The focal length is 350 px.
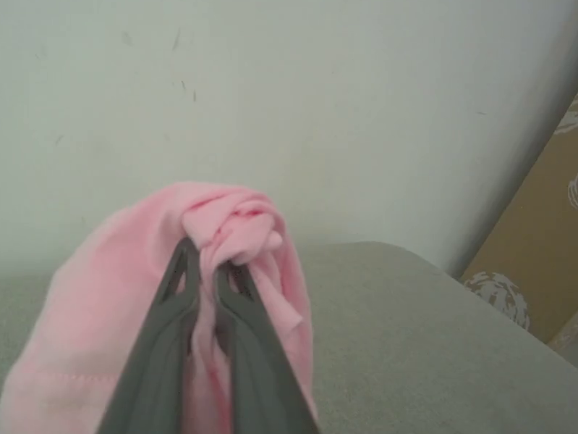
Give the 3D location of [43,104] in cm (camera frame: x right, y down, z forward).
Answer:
(-30.6, -14.3, 39.8)

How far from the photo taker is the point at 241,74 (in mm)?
518

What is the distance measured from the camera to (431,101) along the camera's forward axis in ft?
2.43

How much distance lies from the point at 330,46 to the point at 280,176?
0.22m

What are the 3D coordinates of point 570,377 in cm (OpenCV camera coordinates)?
(35.8, 20.5, 50.6)

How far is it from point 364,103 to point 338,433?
1.733 ft

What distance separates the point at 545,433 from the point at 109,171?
0.61 metres

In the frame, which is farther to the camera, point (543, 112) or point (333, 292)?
point (543, 112)

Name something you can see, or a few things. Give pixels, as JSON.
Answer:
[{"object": "garment", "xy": [98, 335]}]

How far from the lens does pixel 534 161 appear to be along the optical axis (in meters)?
1.03

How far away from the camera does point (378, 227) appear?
2.807 ft

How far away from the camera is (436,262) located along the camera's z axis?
106.0 cm

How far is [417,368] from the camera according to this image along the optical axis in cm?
41.5

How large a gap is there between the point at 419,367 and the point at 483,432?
0.08m

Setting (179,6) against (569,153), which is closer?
(179,6)

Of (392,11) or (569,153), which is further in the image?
(569,153)

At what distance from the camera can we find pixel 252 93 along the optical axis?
0.54 metres

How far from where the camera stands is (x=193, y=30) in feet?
1.49
